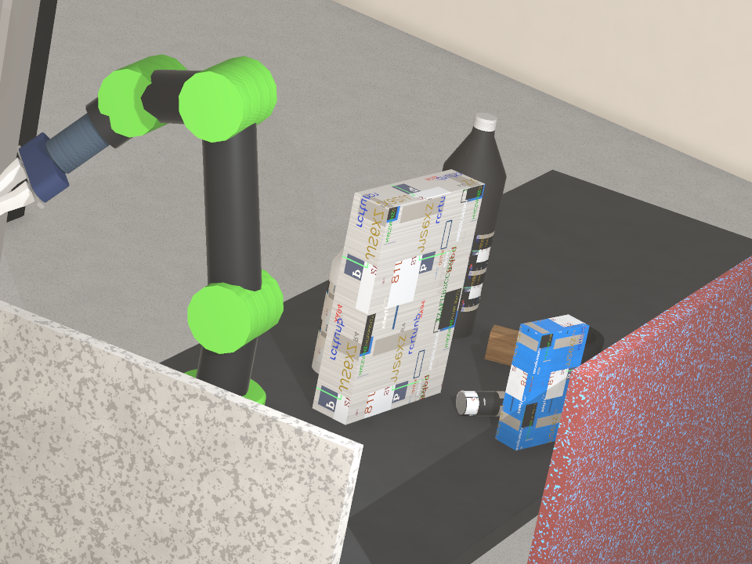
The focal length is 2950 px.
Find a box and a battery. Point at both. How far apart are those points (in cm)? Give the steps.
Box: at (540, 380), depth ≈ 374.0 cm
Battery: at (479, 403), depth ≈ 382.4 cm
Difference across the image ≈ 8.0 cm
Depth difference = 382.4 - 374.0 = 8.4 cm
Distance = sqrt(difference across the image^2 + depth difference^2) = sqrt(8.0^2 + 8.4^2) = 11.6 cm
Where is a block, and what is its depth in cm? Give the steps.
Pixel: (501, 345)
Opposite edges: (497, 362), (505, 327)
Size in the image = sqrt((505 - 497)^2 + (362 - 327)^2) = 36 px
Physical size ≈ 4.8 cm
Depth = focal length * physical size / size in the image = 2950 * 4.8 / 36 = 393.3 cm
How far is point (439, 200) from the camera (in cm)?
371.7
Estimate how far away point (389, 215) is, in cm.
363.9
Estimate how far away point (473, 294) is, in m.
4.069
